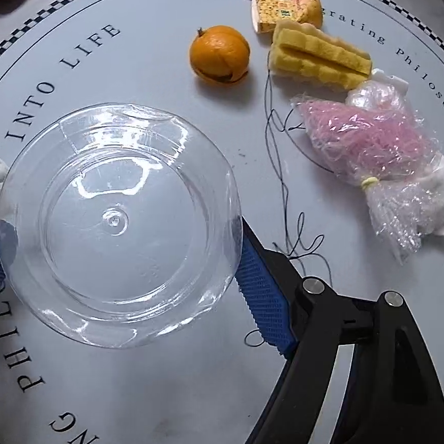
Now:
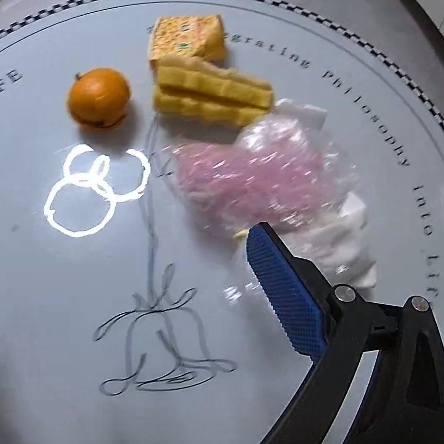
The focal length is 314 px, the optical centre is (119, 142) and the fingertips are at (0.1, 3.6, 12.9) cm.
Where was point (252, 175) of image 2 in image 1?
[377, 129]
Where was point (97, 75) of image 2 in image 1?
[221, 31]
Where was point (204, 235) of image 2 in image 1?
[327, 185]
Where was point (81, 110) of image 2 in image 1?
[205, 64]
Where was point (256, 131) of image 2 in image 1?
[363, 95]
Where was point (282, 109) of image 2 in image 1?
[377, 77]
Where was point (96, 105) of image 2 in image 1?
[226, 60]
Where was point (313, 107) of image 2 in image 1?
[398, 78]
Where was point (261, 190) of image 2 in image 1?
[385, 143]
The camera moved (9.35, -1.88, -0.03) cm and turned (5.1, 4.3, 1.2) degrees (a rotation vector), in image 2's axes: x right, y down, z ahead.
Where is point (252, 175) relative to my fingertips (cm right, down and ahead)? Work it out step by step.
In image 1: (377, 129)
Lens distortion: too large to triangulate
Depth by eye ≈ 19.1 cm
Right of the camera ≈ 8.7 cm
Down from the camera ≈ 2.1 cm
Offset = (right, down, depth) − fingertips = (8.7, 2.1, 19.1) − (0.1, 3.6, 12.9) = (8.6, -1.5, 6.2) cm
Between the fingers? no
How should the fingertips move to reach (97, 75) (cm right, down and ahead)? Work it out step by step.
In image 1: (221, 31)
Lens distortion: too large to triangulate
Depth by eye ≈ 28.3 cm
Right of the camera = (x − centre x) × depth / focal length = (97 − 119) × 28.3 / 314 = -2.0 cm
Down from the camera = (y − centre y) × depth / focal length = (75 − 142) × 28.3 / 314 = -6.0 cm
Offset = (right, down, depth) − fingertips = (-2.0, -6.0, 28.3) − (0.1, 3.6, 12.9) = (-2.1, -9.6, 15.4) cm
Between the fingers? no
